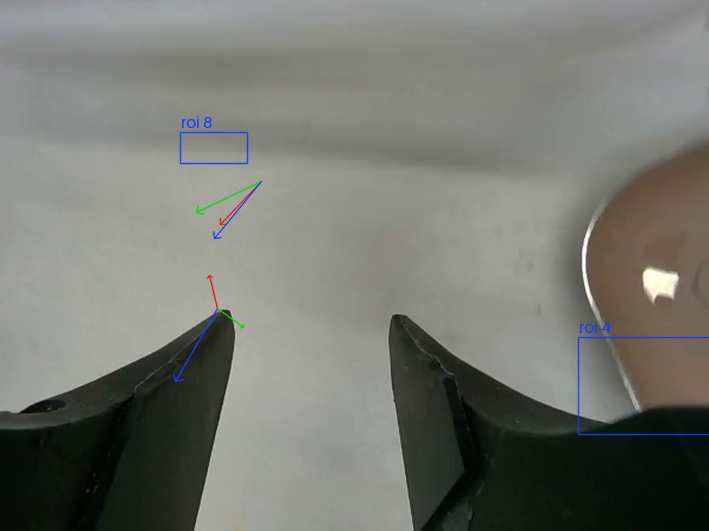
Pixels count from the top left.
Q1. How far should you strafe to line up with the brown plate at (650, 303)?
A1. 15.6 centimetres right

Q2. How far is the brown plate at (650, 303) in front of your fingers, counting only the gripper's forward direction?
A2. Approx. 4.5 centimetres

